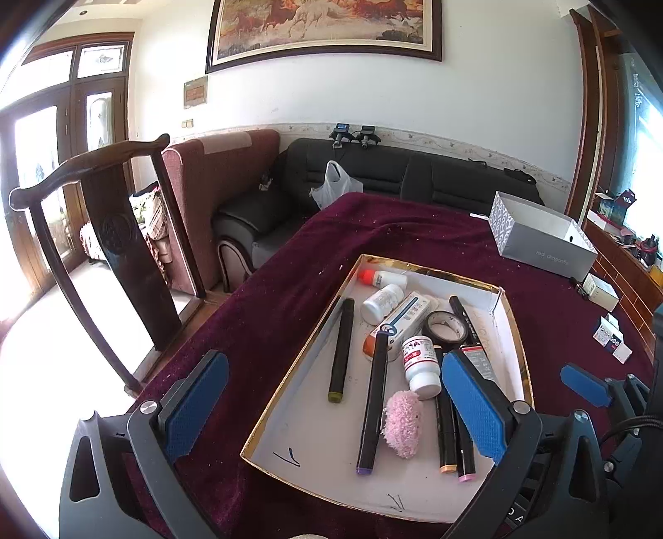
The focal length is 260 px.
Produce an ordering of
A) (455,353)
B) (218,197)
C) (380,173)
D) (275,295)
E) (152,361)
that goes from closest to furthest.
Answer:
(455,353)
(275,295)
(152,361)
(218,197)
(380,173)

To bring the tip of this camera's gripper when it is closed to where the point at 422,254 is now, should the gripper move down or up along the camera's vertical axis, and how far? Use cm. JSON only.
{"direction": "up", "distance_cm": 8.4}

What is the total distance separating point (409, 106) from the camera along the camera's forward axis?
1373 millimetres

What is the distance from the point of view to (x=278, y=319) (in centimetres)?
29.3

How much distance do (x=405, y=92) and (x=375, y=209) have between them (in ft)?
4.306

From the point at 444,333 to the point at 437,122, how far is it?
167.1 centimetres

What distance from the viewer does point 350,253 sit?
412 millimetres

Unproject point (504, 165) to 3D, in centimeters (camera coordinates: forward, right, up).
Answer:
(136.9, 122.0, 81.4)

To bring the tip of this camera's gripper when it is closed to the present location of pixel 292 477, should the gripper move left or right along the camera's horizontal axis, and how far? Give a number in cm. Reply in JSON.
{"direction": "left", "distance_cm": 3.1}

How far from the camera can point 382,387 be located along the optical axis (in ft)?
0.688

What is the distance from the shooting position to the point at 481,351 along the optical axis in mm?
238

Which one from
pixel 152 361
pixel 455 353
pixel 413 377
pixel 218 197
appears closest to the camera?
pixel 455 353

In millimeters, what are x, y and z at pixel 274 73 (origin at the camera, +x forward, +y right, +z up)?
(1422, -447, 1575)

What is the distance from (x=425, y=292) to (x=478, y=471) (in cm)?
26.2

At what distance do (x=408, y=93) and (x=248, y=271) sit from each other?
61.59 inches

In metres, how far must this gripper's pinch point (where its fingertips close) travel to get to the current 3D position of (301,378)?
0.117

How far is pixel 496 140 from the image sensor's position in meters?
1.300

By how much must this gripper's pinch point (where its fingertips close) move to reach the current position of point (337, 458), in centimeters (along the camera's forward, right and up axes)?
(4.0, 0.4, -11.1)

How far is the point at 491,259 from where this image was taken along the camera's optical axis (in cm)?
48.1

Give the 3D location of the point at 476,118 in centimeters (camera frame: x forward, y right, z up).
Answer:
(127.0, 98.3, 110.5)

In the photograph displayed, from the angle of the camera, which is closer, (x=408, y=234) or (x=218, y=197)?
(x=408, y=234)

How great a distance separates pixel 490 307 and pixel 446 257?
0.528ft

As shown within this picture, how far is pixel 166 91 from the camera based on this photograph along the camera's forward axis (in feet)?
5.303

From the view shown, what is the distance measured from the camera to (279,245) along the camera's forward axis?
4.099 feet

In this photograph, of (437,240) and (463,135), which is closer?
(437,240)

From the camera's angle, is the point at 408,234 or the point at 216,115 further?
the point at 216,115

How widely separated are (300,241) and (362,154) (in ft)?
4.126
